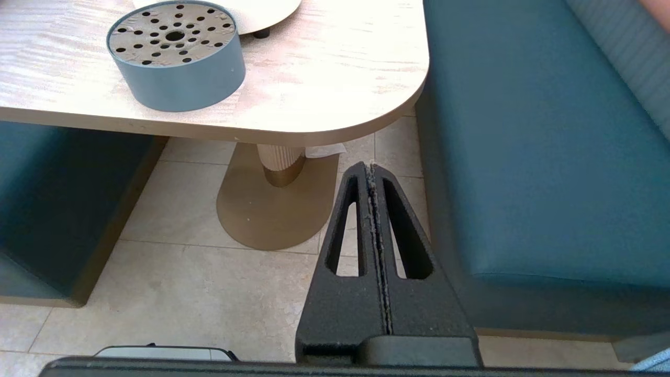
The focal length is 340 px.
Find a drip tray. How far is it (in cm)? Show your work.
Pixel: (175, 55)
Opposite edges: (118, 68), (239, 42)
Size in pixels = √((239 − 118)² + (68 − 42)²) = 124 px
Actual size ≈ 10.9 cm
Distance from the camera = focal length × actual size / size in pixels = 340 × 10.9 / 124 = 29.9 cm
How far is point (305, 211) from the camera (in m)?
1.09
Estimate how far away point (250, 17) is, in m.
0.39
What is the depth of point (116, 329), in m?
0.88
